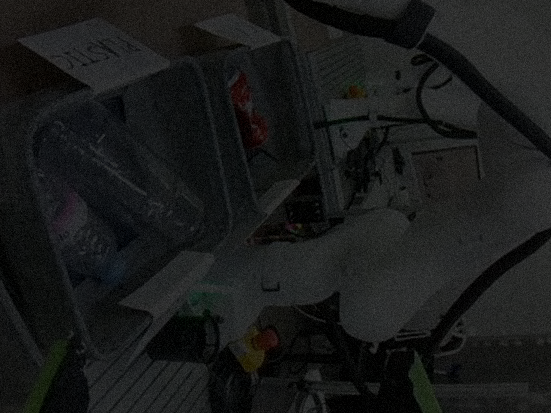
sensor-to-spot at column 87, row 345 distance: 41 cm.
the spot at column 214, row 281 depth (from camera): 96 cm.
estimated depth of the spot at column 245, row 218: 70 cm.
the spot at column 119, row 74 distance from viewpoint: 46 cm.
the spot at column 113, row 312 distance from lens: 51 cm.
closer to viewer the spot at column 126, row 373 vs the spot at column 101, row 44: The spot at column 101, row 44.
